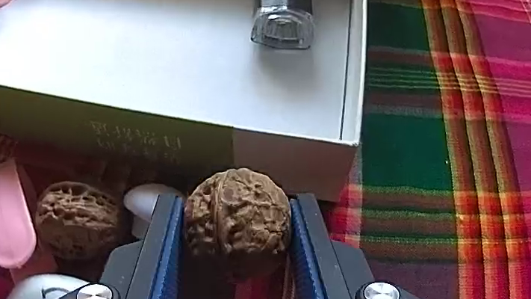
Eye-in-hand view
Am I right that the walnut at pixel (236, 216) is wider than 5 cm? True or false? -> False
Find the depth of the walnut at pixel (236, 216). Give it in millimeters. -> 106 mm
